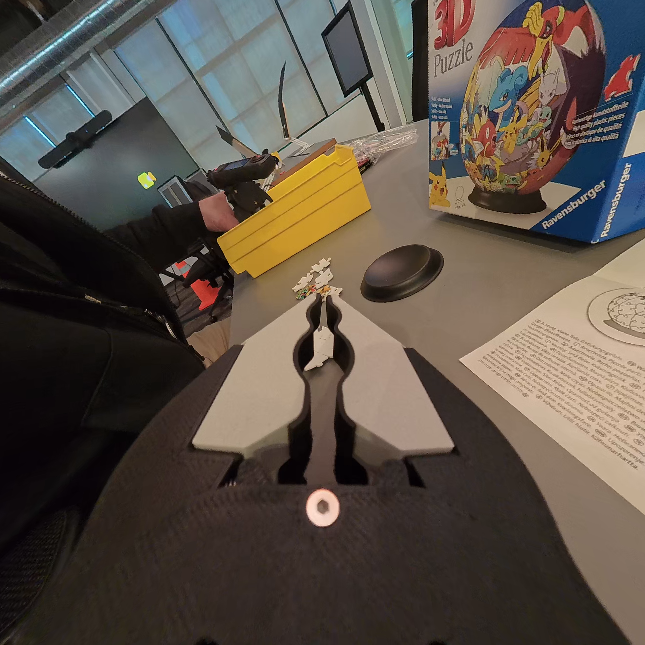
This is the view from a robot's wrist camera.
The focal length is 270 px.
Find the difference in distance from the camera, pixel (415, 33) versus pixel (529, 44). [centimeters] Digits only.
99
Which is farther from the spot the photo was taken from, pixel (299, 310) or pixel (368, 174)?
pixel (368, 174)
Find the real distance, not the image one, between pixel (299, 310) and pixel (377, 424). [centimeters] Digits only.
6
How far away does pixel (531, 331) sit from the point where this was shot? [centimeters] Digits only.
17
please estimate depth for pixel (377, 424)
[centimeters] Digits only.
7
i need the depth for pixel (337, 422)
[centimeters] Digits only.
8
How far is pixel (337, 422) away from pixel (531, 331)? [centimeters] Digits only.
16
